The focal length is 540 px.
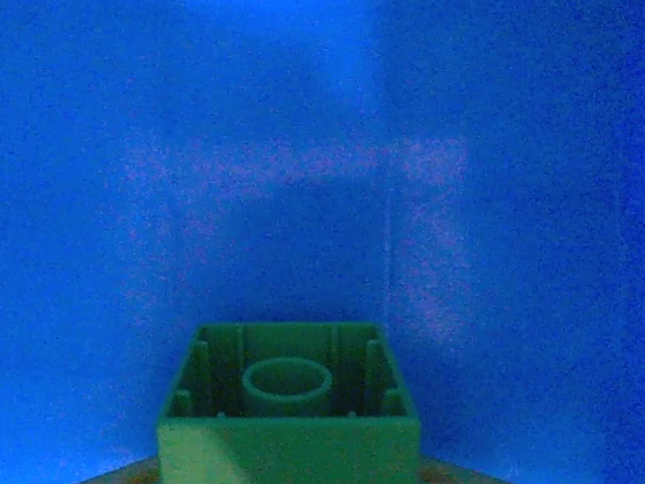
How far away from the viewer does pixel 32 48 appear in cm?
9.6

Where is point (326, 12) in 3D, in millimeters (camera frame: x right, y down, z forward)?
(1, -40, 97)

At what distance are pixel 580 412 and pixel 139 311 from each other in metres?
0.09

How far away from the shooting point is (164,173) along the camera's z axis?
98 millimetres

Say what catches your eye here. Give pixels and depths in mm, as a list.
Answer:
- green brick (288, 457): 59 mm

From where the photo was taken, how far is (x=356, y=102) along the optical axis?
9.8cm

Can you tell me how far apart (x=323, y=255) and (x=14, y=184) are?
0.06 m

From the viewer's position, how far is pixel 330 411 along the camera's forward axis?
0.08 meters

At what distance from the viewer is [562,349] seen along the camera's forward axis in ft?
0.33

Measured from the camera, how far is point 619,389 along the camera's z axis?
10.0cm

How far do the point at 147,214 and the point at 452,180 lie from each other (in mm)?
56

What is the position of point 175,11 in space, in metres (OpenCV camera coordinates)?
(-0.027, -0.041, 0.097)

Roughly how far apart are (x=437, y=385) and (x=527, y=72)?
58 mm

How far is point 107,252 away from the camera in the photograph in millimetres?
98

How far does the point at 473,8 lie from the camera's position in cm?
9.8
